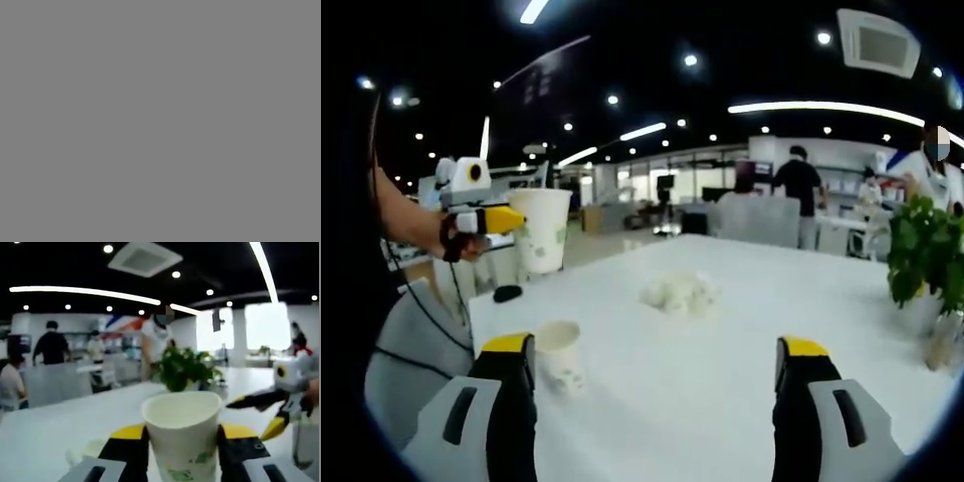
Find how much deeper the potted green plant near (183, 368) is than the white paper cup near (182, 440) in this image.
A) 4.9 ft
B) 3.3 ft
C) 2.2 ft
D) 1.4 ft
=> C)
Find how much deeper point (79, 364) is than point (203, 451) in this image.
A) 63.2 ft
B) 23.8 ft
C) 38.8 ft
D) 14.6 ft
=> D)
Find how much deeper point (285, 296) is than point (226, 251) in this image.
A) 4.5 ft
B) 2.4 ft
C) 8.6 ft
=> A)
